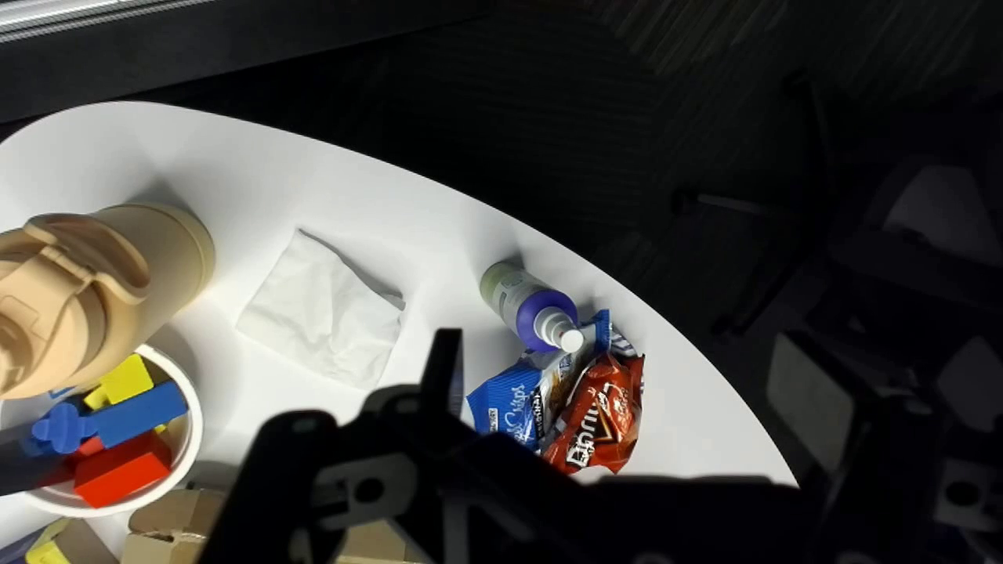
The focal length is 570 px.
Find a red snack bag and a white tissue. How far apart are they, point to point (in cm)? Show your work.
Red snack bag: pixel (600, 417), depth: about 55.1 cm
White tissue: pixel (315, 316), depth: about 52.8 cm
Offset across the image: about 28.4 cm
Depth offset = 55.1 - 52.8 = 2.3 cm
Total distance = sqrt(offset across the image^2 + depth offset^2) = sqrt(28.4^2 + 2.3^2) = 28.5 cm
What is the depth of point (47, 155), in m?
0.461
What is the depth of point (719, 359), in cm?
163.2
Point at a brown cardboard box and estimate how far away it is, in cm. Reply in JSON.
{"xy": [172, 523], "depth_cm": 46.6}
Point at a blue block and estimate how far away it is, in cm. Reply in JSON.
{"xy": [123, 420], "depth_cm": 44.5}
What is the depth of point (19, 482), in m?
0.439
